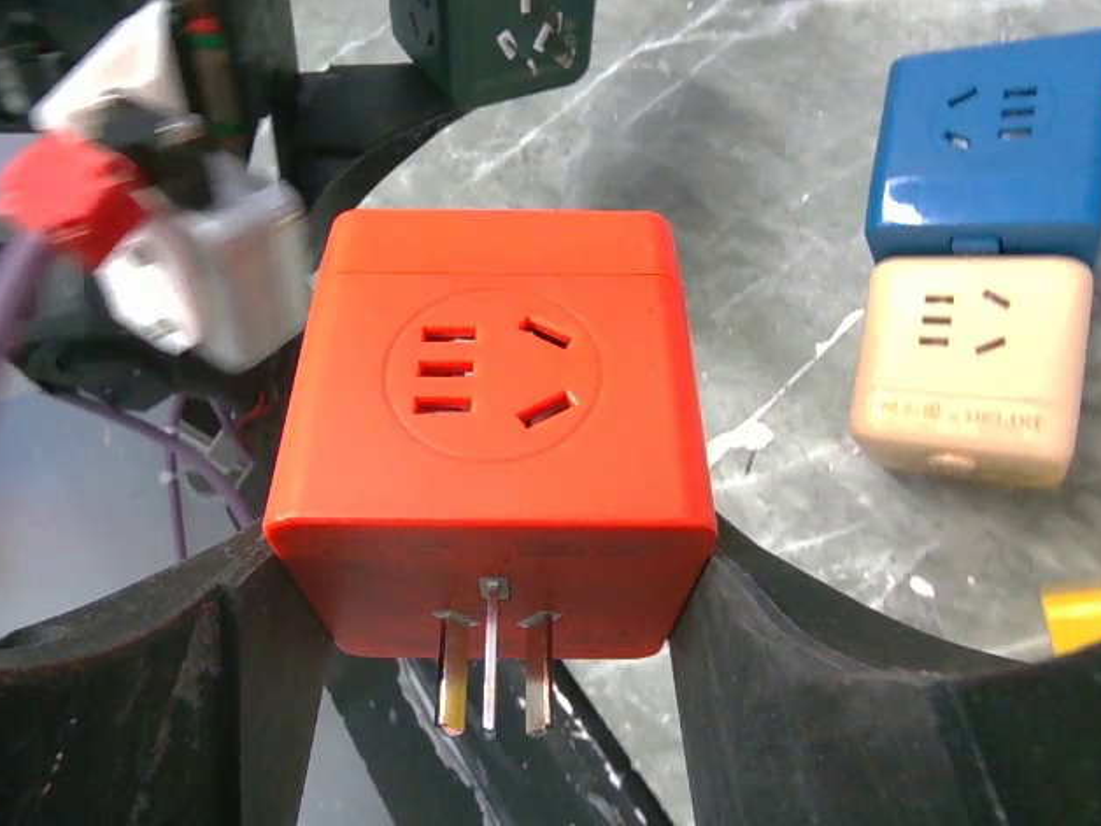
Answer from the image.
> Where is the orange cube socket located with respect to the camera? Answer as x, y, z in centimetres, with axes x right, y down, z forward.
(-0.5, 0.5, 10.3)
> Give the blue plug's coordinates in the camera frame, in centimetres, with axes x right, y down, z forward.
(12.7, -6.2, 20.9)
